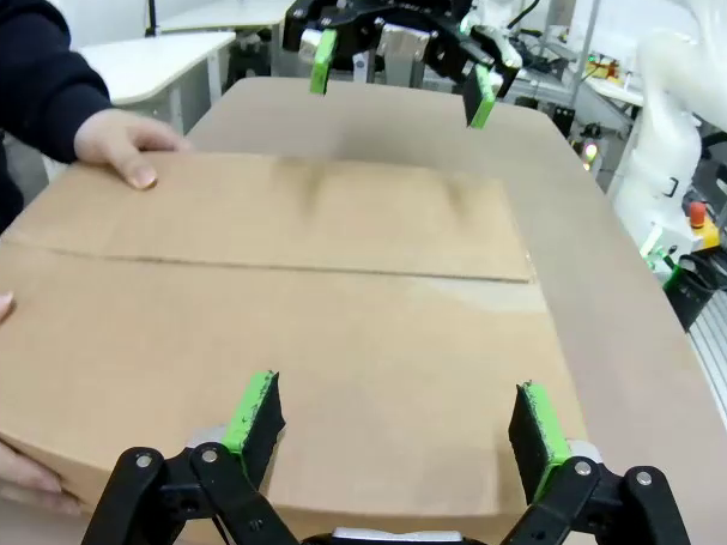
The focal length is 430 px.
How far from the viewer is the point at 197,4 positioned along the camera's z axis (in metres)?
2.069

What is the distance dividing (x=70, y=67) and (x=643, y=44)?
770mm

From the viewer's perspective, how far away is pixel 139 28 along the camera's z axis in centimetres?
165.1

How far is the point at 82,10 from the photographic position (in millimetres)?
1234

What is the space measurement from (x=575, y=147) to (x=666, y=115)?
158.5 centimetres

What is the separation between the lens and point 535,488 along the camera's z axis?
0.339 ft

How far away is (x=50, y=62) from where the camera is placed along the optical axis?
28.9cm

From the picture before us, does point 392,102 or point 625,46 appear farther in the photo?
point 625,46

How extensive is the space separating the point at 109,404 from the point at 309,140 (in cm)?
47.7

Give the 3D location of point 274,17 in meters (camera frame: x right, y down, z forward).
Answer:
(-0.332, -0.957, 1.410)

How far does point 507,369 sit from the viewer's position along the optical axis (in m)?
0.182

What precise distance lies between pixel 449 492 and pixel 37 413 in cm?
17.3

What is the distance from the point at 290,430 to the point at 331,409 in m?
0.019

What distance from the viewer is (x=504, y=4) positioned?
1.346 meters

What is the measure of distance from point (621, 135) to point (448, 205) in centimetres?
215.3

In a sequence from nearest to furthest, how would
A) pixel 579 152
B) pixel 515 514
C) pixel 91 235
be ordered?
pixel 515 514
pixel 91 235
pixel 579 152

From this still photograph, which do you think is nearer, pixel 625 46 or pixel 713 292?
pixel 713 292

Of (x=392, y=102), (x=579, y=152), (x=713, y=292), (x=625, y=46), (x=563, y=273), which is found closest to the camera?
(x=563, y=273)

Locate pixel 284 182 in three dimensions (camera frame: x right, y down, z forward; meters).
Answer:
(-0.053, -0.061, 0.286)

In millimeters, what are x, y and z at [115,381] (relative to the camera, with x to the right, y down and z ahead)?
(-107, 46, 162)

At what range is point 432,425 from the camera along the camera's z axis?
0.163m

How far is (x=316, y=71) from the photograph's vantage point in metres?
0.212
